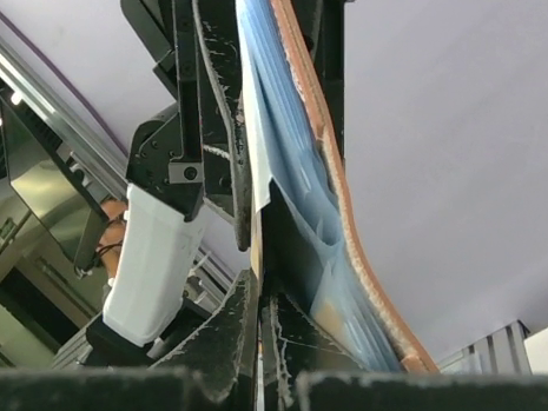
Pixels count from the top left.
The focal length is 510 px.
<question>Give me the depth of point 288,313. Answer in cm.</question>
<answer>Approx. 10.5 cm</answer>
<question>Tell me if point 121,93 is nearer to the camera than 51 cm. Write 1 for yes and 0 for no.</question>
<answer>0</answer>
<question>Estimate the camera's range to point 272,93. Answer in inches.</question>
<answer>Approx. 4.4 in</answer>
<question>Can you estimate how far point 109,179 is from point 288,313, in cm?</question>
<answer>Approx. 70.1 cm</answer>
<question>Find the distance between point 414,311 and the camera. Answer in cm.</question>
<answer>Approx. 73.5 cm</answer>
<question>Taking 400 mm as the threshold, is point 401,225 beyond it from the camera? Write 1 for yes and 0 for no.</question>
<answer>1</answer>
